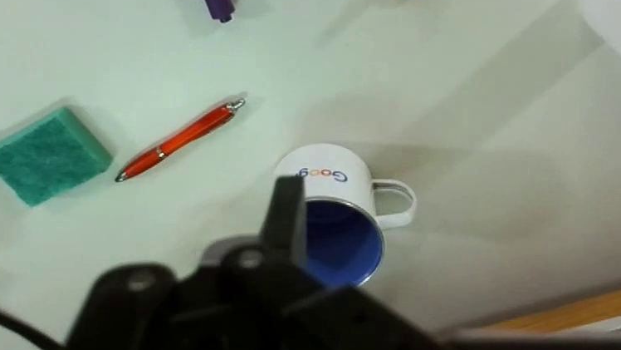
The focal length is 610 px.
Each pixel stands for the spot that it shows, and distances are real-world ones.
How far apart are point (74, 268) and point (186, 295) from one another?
52.4 centimetres

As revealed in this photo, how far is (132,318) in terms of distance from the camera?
101 mm

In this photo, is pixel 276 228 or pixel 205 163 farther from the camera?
pixel 205 163

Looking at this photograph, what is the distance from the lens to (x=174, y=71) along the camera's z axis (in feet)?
1.575

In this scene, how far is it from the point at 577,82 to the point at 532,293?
0.779ft

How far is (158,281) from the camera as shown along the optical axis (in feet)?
0.362

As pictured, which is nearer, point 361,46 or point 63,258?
point 361,46

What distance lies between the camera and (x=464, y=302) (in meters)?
0.618

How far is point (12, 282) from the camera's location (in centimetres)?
60.7

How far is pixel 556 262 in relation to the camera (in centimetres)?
58.4

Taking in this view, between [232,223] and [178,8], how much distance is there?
0.668ft

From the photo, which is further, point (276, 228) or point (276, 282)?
point (276, 228)

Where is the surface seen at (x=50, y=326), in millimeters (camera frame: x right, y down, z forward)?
(-257, 149, 638)

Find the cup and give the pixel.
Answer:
[342, 211]

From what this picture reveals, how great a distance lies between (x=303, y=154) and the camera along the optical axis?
511mm

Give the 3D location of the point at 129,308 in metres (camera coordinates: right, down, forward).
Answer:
(-0.029, 0.022, 0.103)

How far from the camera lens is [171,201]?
552mm

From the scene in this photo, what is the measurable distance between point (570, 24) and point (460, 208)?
0.618 feet

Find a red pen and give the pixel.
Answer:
[180, 140]
